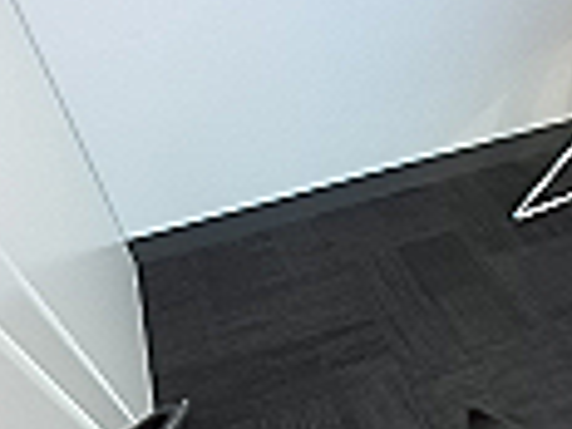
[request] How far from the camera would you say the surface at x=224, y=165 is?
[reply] 112.3 cm
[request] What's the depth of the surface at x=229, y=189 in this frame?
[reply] 117.9 cm
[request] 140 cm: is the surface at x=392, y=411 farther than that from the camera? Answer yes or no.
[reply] No
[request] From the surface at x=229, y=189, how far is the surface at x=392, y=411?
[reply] 66.6 cm
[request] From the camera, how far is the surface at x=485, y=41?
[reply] 111.5 cm
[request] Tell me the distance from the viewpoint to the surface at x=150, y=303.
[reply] 110.9 cm
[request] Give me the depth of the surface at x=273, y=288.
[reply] 112.8 cm
